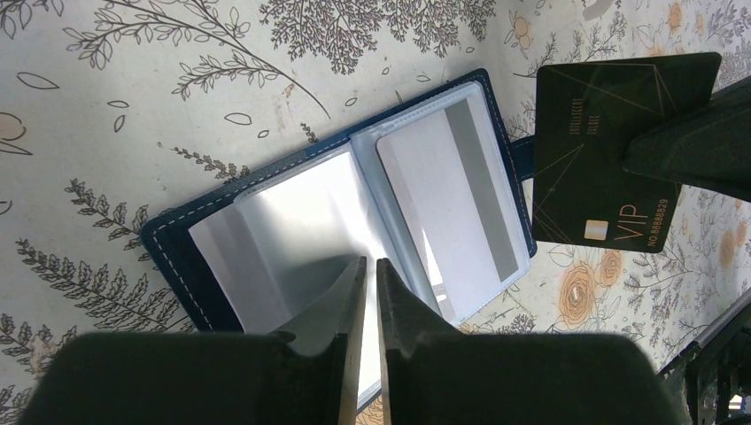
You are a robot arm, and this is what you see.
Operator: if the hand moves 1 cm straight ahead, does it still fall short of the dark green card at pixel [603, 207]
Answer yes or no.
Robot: Yes
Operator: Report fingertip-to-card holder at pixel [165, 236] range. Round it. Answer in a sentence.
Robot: It's 7 cm.
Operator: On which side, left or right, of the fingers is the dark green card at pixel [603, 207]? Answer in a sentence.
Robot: I'd say right.
